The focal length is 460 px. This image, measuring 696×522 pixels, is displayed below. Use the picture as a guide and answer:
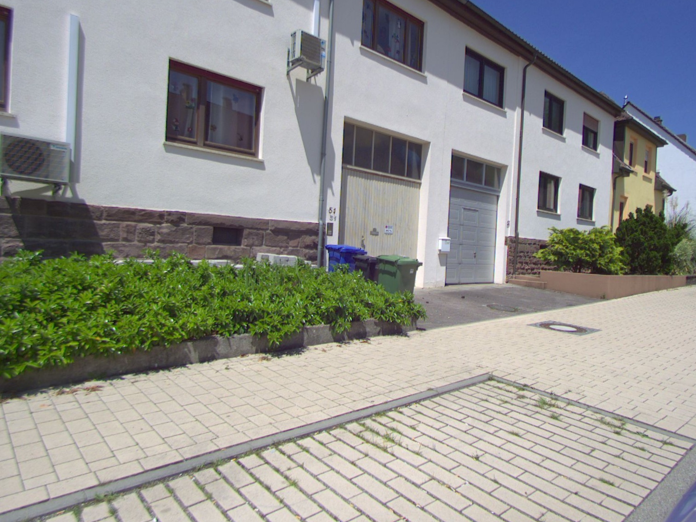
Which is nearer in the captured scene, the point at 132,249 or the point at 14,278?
the point at 14,278

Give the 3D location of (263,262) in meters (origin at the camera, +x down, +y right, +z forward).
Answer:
(0.03, -1.50, 8.18)

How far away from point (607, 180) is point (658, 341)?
14375mm

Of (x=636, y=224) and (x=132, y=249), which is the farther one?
(x=636, y=224)

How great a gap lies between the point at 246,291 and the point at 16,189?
346 centimetres

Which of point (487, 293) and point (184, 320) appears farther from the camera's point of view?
point (487, 293)

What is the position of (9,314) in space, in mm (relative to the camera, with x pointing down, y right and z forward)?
(462, -3043, 4108)

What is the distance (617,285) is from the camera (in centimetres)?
1287

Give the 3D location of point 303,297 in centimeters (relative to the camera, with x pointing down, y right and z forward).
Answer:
(47, -60, 623)

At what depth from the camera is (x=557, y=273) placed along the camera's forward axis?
44.9 feet

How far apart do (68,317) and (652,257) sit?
1770 centimetres

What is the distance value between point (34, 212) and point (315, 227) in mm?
4779

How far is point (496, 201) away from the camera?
14.5 meters

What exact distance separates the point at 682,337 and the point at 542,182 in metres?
9.42

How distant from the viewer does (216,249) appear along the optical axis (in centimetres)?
795

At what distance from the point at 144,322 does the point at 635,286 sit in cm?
1420

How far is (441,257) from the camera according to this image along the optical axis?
1230 centimetres

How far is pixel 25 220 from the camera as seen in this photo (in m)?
6.13

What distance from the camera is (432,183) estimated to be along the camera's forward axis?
1186 centimetres

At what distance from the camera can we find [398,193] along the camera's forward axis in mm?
11436

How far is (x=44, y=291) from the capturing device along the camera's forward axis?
4388mm

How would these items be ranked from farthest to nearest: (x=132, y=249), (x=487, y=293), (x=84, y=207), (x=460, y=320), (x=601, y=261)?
(x=601, y=261)
(x=487, y=293)
(x=460, y=320)
(x=132, y=249)
(x=84, y=207)

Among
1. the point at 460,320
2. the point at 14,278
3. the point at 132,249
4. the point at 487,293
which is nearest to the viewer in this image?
the point at 14,278
